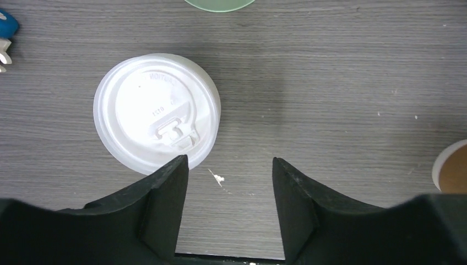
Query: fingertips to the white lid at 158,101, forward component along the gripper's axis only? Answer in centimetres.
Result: 5.0 cm ahead.
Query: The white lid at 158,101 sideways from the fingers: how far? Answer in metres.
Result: 0.053 m to the left, approximately.
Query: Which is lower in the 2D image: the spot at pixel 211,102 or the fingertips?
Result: In the 2D image, the fingertips appear lower than the spot at pixel 211,102.
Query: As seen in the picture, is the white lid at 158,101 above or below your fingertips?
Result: In the picture, the white lid at 158,101 is above the fingertips.
